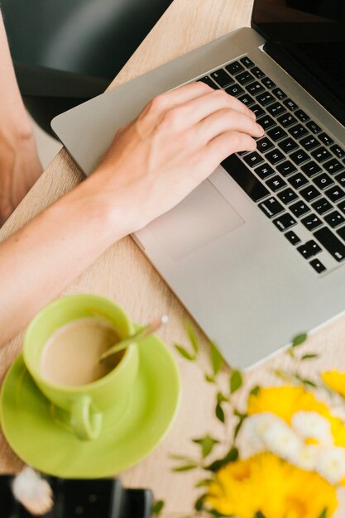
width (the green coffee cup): 9.2 cm
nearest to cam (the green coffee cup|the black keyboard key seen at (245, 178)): the green coffee cup
